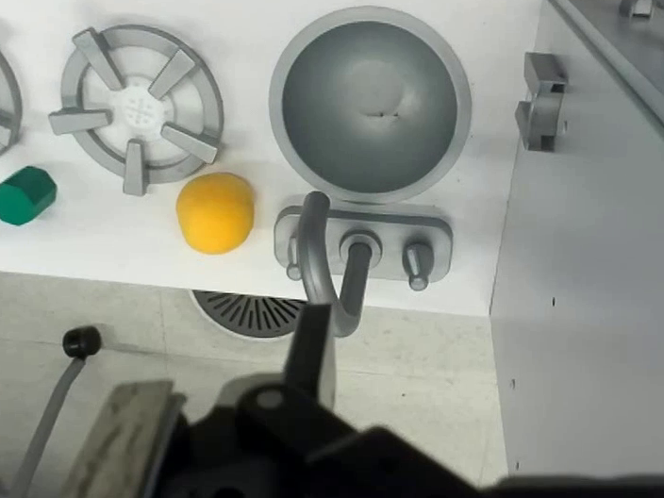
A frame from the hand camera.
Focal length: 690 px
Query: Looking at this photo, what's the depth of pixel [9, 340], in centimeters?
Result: Depth: 140.9 cm.
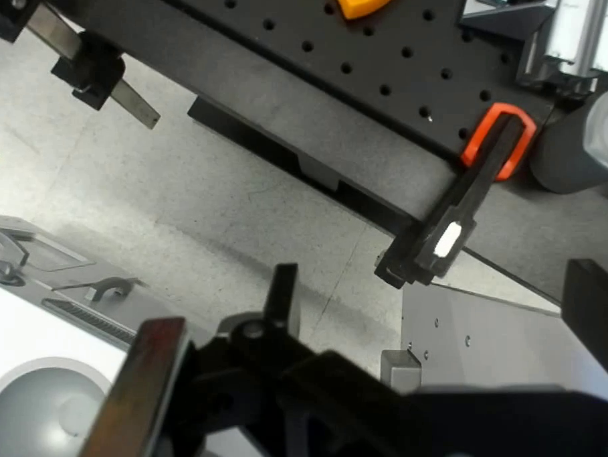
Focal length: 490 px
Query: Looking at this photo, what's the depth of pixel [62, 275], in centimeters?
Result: Depth: 74.5 cm.
